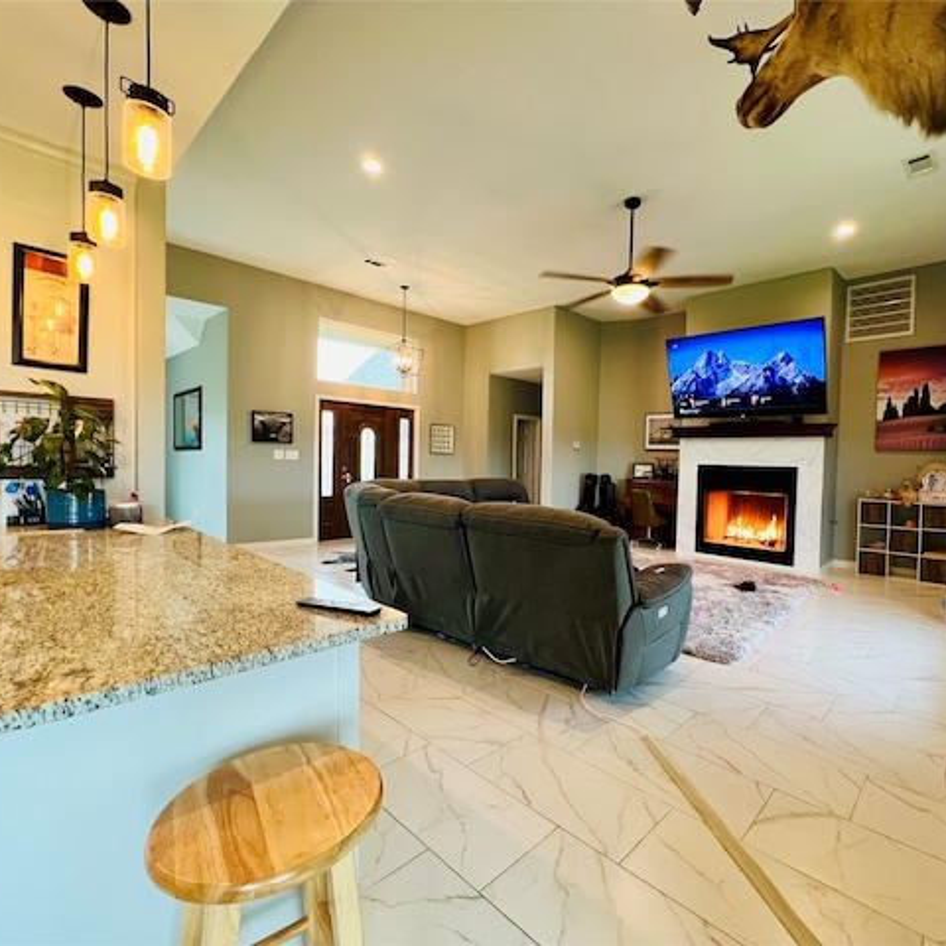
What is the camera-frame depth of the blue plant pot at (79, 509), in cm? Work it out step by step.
Edge pixels: (44, 509), (106, 509)
True size across the view ≈ 27.4 cm
Size in the image = 106 − 44 = 62 px
Focal length ≈ 510 px
Distance from the camera = focal length × true size / size in the image = 510 × 27.4 / 62 = 225.4 cm
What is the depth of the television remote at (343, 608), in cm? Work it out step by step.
Edge pixels: (296, 601), (381, 612)
True size across the view ≈ 18.9 cm
Size in the image = √((381 − 296)² + (612 − 601)²) = 86 px
Distance from the camera = focal length × true size / size in the image = 510 × 18.9 / 86 = 112.1 cm
